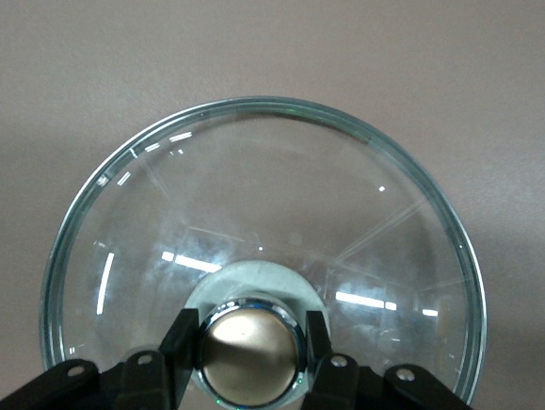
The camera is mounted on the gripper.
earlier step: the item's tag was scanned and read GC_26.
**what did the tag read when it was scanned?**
GC_26

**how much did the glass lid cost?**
the photo doesn't show what it cost, so i can't tell.

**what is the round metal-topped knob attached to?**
the clear glass lid

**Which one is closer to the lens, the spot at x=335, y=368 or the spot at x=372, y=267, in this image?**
the spot at x=335, y=368

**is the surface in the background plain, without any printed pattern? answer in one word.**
yes

